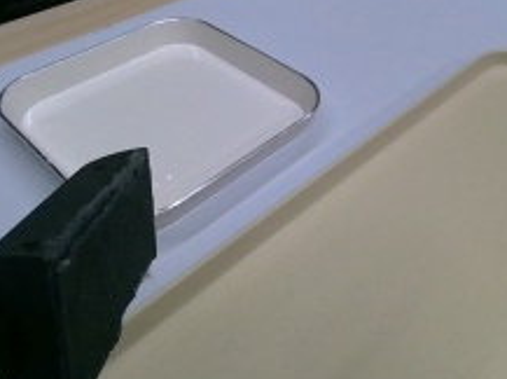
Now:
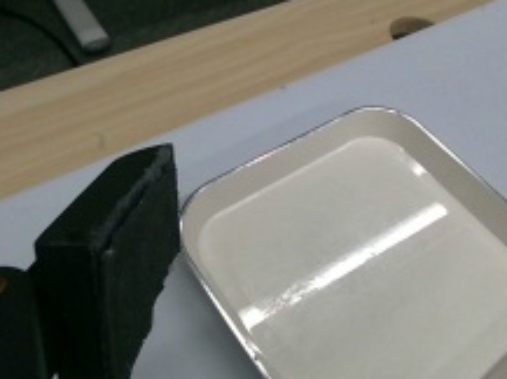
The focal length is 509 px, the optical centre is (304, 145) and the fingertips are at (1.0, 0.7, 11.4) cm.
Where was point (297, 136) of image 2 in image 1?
[101, 43]
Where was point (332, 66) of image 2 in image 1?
[152, 8]
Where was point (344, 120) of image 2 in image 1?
[145, 30]
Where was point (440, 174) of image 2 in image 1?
[229, 57]
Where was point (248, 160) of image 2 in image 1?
[59, 59]
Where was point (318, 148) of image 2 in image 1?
[125, 53]
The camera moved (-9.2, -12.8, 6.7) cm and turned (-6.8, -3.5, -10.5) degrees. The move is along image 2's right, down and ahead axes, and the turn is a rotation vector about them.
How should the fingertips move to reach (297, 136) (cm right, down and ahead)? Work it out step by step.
Match in image 1: (101, 43)
Lens distortion: small
With the camera's turn undone = (101, 43) rotated by (6.8, 3.5, 10.5) degrees = (157, -52)
Shift in y = -52 - 136 = -188 px
Pixels from centre = -52 - 145 = -197 px
Depth = (focal length × move down - pixels from centre × move ahead) / shift = (509 × (-12.8) - (-197) × 6.7) / (-188) = (-6515.2 - (-1319.9)) / (-188) = -5195.3 / (-188) = 27.6 cm
Right of the camera = (x - centre x) × depth / focal length = (297 - 304) × 27.6 / 509 = -0.4 cm
Down from the camera = (y - centre y) × depth / focal length = (136 - 145) × 27.6 / 509 = -0.5 cm
From the fingertips = (right, down, depth) - fingertips = (-0.4, -0.5, 27.6) - (1.0, 0.7, 11.4) = (-1.4, -1.2, 16.2) cm
Between the fingers? no
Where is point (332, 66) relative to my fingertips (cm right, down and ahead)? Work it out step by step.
Match in image 1: (152, 8)
Lens distortion: small
With the camera's turn undone = (152, 8) rotated by (6.8, 3.5, 10.5) degrees = (213, -80)
Shift in y = -80 - 66 = -146 px
Pixels from centre = -80 - 145 = -225 px
Depth = (focal length × move down - pixels from centre × move ahead) / shift = (509 × (-12.8) - (-225) × 6.7) / (-146) = (-6515.2 - (-1507.5)) / (-146) = -5007.7 / (-146) = 34.3 cm
Right of the camera = (x - centre x) × depth / focal length = (332 - 304) × 34.3 / 509 = 1.9 cm
Down from the camera = (y - centre y) × depth / focal length = (66 - 145) × 34.3 / 509 = -5.3 cm
From the fingertips = (right, down, depth) - fingertips = (1.9, -5.3, 34.3) - (1.0, 0.7, 11.4) = (0.9, -6.0, 22.9) cm
Between the fingers? no
